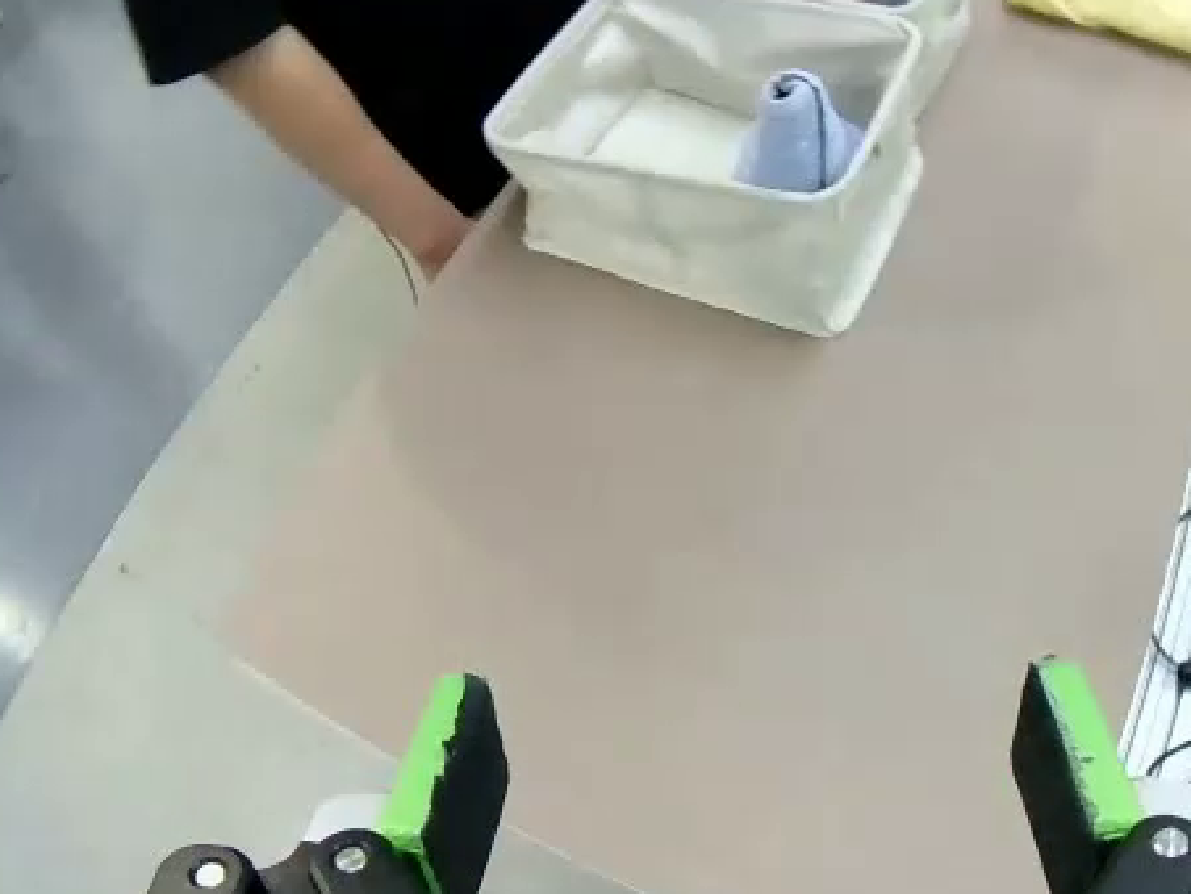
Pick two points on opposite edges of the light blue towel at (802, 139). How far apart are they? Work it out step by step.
Real size ≈ 7.0 cm
Edges: (784, 189), (823, 86)
Size in the image = √((823 - 784)² + (189 - 86)²) = 110 px
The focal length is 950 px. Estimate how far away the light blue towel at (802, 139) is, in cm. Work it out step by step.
Distance = focal length × real size / size in the image = 950 × 7.0 / 110 = 60.5 cm
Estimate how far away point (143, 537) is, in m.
1.633
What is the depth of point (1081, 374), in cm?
66.5
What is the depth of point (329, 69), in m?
0.699
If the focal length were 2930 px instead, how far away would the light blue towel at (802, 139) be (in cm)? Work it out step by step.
Distance = focal length × real size / size in the image = 2930 × 7.0 / 110 = 186.5 cm
